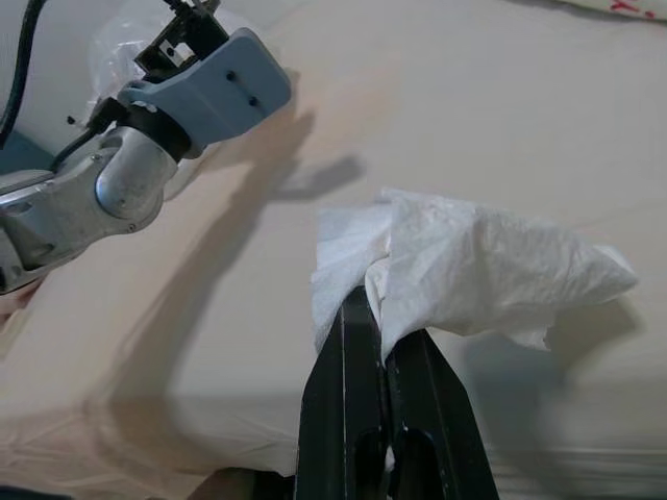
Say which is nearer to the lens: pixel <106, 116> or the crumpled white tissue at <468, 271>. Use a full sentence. Of pixel <106, 116> and the crumpled white tissue at <468, 271>, the lower depth value goes to the crumpled white tissue at <468, 271>.
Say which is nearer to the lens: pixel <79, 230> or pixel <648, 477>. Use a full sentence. Of pixel <79, 230> and pixel <648, 477>, the lower depth value goes to pixel <648, 477>.
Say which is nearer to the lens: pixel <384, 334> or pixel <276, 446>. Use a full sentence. Of pixel <384, 334> and pixel <276, 446>, the lower depth value goes to pixel <384, 334>.
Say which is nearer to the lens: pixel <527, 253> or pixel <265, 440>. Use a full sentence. Of pixel <527, 253> and pixel <265, 440>, the lower depth value goes to pixel <527, 253>.
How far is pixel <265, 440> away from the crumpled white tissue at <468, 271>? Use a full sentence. The real-world distance between pixel <265, 440> and the crumpled white tissue at <468, 271> is approximately 218 mm.
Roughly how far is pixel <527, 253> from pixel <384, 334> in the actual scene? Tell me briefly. Straight-line distance, pixel <527, 253> to pixel <384, 334>: 53 mm.
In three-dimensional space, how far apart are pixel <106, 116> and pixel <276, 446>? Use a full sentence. Going straight from pixel <106, 116> to pixel <276, 446> covers 227 mm.
